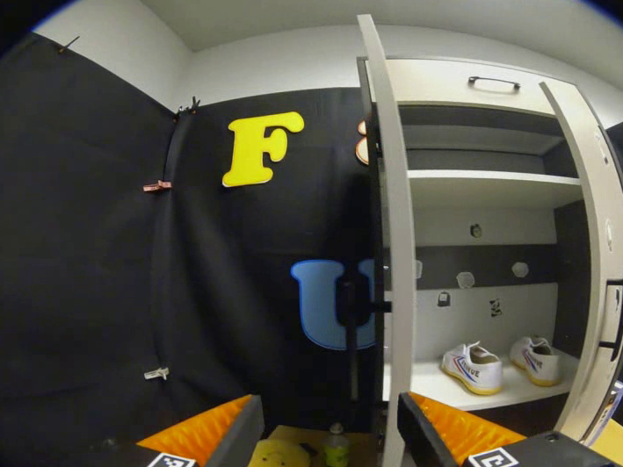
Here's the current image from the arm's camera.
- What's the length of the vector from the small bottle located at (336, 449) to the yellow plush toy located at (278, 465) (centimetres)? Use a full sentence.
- The small bottle located at (336, 449) and the yellow plush toy located at (278, 465) are 15.0 centimetres apart.
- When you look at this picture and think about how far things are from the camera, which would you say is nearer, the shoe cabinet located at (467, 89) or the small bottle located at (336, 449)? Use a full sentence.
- Out of the shoe cabinet located at (467, 89) and the small bottle located at (336, 449), closest to the camera is the shoe cabinet.
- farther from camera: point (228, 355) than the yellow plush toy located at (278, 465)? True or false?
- true
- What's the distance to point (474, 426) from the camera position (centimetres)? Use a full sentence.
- The camera sees point (474, 426) at a depth of 7.4 centimetres.
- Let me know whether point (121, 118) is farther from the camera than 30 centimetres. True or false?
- true
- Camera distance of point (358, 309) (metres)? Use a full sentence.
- Along the camera's viewing axis, point (358, 309) is 0.836 metres out.
